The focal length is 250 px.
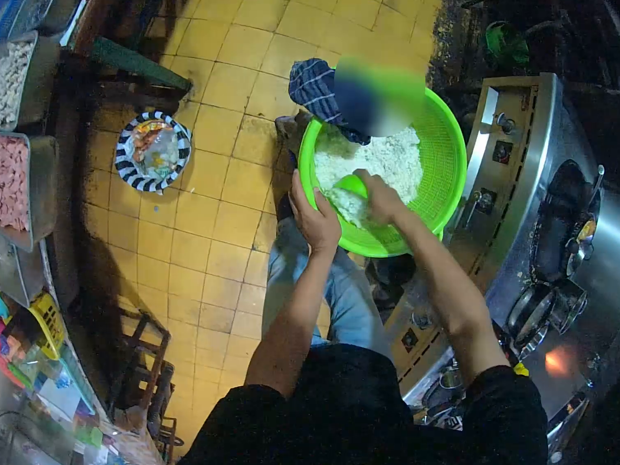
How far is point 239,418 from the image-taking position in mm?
276

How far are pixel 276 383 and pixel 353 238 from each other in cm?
33.1

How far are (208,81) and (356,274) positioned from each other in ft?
3.213

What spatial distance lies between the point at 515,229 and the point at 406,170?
1.146ft

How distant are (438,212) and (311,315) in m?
0.366

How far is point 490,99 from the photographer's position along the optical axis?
0.618m

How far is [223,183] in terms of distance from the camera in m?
1.040

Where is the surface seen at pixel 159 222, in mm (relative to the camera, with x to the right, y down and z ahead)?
(-722, -49, 1057)

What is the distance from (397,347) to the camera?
892 millimetres

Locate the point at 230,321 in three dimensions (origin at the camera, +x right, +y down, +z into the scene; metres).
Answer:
(-0.449, 0.506, 1.317)

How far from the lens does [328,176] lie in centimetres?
58.8

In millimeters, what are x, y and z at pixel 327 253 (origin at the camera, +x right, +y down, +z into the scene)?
(30, 37, 445)

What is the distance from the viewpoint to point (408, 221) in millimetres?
425

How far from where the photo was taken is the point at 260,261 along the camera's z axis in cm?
122.0

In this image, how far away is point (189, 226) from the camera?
42.66 inches

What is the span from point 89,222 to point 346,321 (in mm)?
1294

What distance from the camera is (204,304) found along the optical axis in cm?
125.8

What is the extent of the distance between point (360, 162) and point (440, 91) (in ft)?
2.594
